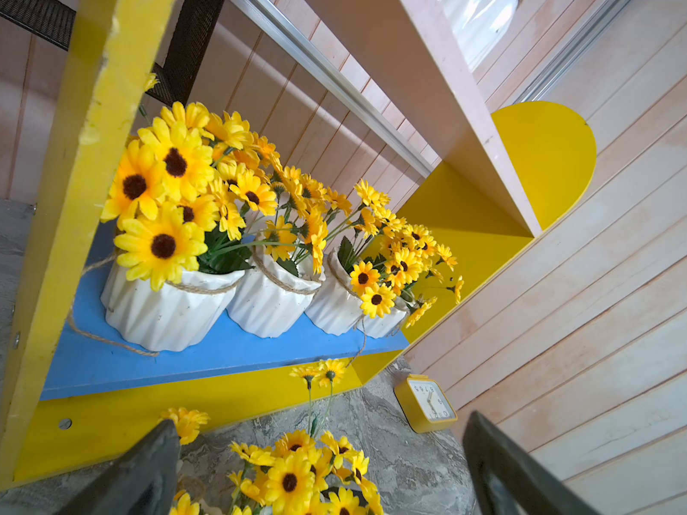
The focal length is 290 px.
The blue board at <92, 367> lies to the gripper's left.
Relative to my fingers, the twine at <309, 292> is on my left.
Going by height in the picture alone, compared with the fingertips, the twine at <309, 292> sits higher.
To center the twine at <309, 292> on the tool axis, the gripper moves 0.5 inches left and 2.6 inches down.
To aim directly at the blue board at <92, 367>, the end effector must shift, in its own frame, down.
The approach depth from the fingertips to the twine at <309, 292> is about 7.2 inches.
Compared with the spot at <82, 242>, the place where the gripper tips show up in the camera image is lower.
